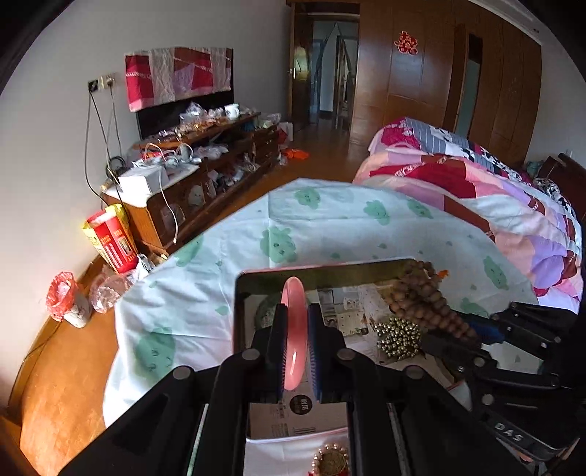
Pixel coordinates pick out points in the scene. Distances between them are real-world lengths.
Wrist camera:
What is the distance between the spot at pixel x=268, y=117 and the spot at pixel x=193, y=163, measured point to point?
The distance is about 91.4 centimeters.
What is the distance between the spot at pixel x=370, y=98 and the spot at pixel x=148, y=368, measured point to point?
The distance is about 314.0 centimeters.
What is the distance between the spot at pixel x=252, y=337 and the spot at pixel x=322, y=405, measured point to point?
The distance is about 9.1 centimeters.
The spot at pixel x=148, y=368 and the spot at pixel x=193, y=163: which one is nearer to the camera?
I'd say the spot at pixel x=148, y=368.
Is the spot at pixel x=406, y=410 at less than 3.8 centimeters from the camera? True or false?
False.
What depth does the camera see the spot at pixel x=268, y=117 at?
159.2 centimeters or so.
